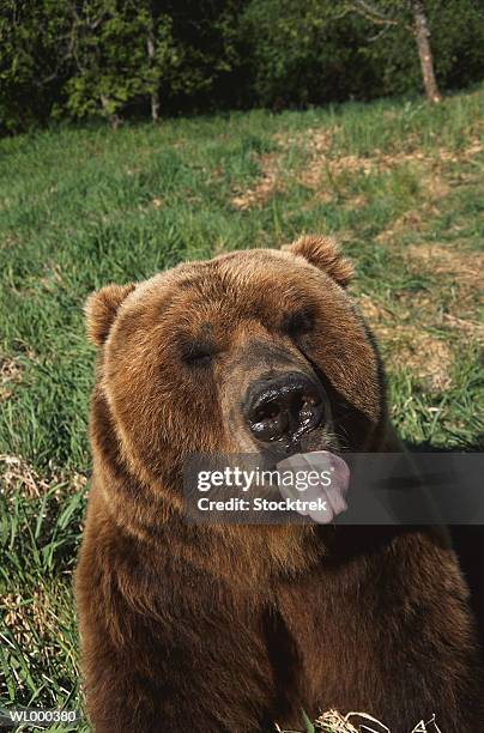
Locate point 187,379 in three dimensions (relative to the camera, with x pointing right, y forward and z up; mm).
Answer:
(-131, 2004, -30)

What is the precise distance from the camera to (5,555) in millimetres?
2879

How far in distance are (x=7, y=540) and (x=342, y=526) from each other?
1.42 metres

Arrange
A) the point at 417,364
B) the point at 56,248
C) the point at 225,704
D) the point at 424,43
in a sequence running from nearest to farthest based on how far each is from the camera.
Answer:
the point at 225,704
the point at 417,364
the point at 56,248
the point at 424,43

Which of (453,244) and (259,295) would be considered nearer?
(259,295)

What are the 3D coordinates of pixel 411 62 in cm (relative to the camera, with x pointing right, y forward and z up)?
(557, 2747, 997)

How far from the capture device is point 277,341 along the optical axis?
1974 mm

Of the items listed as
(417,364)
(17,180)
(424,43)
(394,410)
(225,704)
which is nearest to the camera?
(225,704)

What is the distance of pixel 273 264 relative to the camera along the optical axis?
2.24 m

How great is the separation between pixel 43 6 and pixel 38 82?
219 centimetres

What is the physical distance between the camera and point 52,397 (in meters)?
3.82

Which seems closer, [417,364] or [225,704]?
[225,704]

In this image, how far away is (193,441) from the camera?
1.99 metres

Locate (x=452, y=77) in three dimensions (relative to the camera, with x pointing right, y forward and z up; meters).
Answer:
(7.40, 29.45, 10.19)

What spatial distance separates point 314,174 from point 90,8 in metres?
13.4

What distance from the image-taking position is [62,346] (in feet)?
14.7

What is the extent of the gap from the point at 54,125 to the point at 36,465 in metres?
18.6

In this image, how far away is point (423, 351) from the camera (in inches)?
181

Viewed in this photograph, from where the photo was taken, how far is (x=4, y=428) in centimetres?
369

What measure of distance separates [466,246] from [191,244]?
2.06 metres

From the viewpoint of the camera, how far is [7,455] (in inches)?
137

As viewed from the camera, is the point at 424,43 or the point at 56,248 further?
the point at 424,43

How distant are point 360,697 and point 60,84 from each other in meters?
22.0
